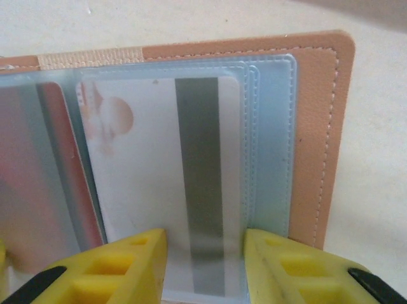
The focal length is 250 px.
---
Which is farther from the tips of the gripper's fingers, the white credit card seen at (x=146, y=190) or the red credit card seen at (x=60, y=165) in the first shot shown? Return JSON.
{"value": "red credit card"}
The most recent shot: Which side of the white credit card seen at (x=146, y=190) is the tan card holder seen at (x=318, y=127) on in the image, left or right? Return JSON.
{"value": "right"}
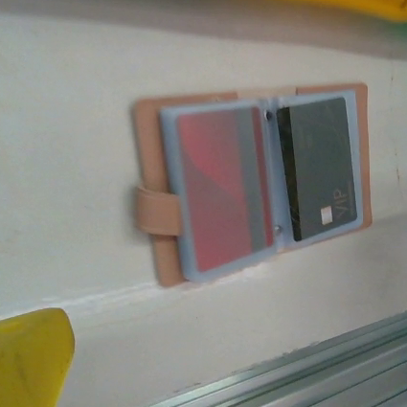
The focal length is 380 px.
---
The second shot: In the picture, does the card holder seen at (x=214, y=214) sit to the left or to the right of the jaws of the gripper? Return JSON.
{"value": "left"}
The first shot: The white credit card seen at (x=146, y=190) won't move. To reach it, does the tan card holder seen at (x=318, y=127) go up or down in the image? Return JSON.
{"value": "down"}
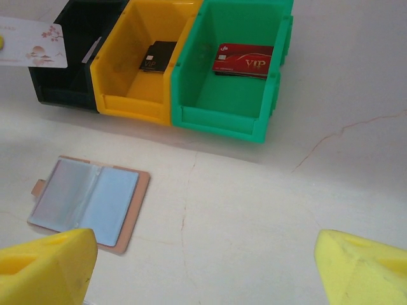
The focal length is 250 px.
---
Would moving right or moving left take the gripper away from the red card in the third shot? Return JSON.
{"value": "left"}
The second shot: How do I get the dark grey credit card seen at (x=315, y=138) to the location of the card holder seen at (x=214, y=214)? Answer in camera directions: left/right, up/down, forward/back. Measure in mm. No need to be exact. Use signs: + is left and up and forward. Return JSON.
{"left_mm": 61, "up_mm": -46, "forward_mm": -31}
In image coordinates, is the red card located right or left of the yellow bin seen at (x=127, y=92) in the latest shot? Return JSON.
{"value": "right"}
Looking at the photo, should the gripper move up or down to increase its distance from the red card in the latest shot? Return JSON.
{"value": "down"}
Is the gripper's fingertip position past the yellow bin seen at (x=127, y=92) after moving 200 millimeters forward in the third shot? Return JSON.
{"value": false}
